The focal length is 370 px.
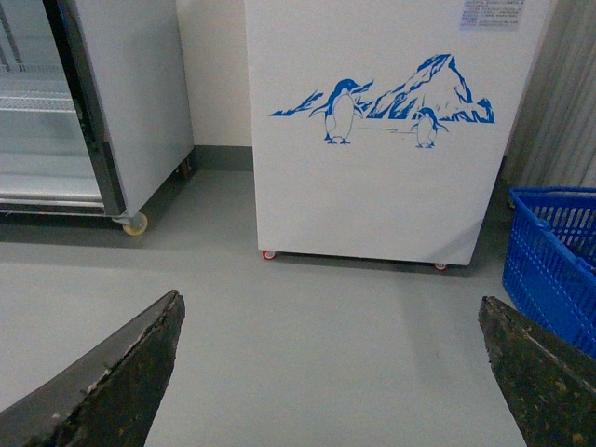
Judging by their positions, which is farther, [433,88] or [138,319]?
[433,88]

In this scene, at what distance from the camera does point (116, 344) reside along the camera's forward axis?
7.6 centimetres

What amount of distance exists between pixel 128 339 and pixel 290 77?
688 mm

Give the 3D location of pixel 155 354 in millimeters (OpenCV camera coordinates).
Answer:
(-32, 28, 83)

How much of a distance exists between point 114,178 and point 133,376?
0.879 meters

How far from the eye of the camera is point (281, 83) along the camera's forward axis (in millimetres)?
700

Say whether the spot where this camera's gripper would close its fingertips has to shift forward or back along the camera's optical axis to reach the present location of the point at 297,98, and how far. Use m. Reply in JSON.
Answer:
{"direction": "forward", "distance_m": 0.609}

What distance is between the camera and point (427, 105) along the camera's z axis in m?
0.687

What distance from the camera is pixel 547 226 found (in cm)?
71.6

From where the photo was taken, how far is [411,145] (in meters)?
0.731

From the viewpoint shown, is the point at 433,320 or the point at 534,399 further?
the point at 433,320

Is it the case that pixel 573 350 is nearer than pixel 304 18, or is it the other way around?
pixel 573 350

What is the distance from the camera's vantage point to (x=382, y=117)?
0.710 m

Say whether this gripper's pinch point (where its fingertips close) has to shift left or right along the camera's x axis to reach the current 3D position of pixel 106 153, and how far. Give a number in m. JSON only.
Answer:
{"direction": "left", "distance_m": 0.435}

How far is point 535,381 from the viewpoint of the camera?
0.258ft

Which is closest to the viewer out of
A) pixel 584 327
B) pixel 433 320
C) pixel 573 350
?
pixel 573 350

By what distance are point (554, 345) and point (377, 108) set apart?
2.231ft

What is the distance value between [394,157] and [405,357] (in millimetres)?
395

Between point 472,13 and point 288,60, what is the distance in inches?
12.50

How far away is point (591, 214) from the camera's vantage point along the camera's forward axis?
32.50 inches

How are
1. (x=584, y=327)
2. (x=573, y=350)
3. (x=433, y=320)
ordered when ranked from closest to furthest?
(x=573, y=350)
(x=584, y=327)
(x=433, y=320)

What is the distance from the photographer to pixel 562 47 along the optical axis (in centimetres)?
100.3

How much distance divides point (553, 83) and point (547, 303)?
2.294 feet

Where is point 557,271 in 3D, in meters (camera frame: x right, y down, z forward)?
(0.485, 0.080, 0.687)

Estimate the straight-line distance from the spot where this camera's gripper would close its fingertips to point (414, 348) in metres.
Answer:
0.709

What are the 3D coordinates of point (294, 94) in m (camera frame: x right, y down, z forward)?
(-0.006, -0.256, 0.707)

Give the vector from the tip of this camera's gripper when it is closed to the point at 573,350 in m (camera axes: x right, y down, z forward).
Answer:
(0.048, 0.004, -0.025)
